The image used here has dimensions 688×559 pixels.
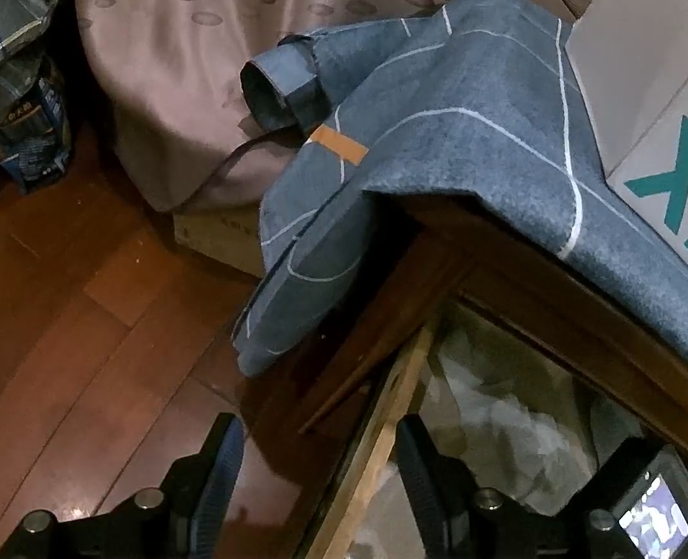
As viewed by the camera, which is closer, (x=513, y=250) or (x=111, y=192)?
(x=513, y=250)

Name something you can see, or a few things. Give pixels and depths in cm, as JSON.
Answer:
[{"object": "blue cloth", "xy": [460, 142], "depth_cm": 9.6}, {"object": "wooden floor", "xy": [35, 322], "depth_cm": 46.3}, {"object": "bed", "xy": [196, 64], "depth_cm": 41.3}]

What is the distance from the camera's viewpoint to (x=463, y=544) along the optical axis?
2.51 inches

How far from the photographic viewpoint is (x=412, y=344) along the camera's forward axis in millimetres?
245

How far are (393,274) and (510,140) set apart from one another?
95mm

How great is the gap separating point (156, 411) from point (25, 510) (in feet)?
0.825

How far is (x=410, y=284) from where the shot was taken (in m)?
0.187

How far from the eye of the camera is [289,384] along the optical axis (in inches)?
21.07

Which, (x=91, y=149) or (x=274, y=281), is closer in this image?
(x=274, y=281)

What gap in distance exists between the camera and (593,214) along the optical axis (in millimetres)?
90

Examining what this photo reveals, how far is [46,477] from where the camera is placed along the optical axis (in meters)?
0.362

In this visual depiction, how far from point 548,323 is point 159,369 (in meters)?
0.488

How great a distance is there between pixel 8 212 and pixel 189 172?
0.444m

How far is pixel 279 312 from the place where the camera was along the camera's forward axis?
20.8cm

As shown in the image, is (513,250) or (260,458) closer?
(513,250)

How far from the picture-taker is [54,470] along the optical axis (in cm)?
37.1

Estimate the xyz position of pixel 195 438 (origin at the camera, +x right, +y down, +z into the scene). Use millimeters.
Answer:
(-193, 205, 460)

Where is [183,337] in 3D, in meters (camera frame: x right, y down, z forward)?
(-0.228, 0.081, 0.526)
